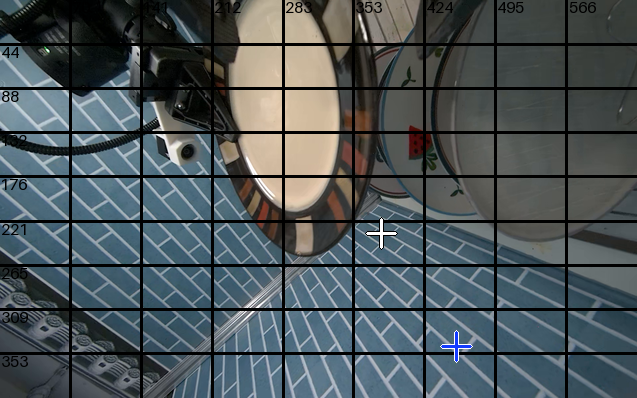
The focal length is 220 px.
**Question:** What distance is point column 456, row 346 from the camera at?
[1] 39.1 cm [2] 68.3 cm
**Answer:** [1]

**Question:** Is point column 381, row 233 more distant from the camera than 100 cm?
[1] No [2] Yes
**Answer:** [1]

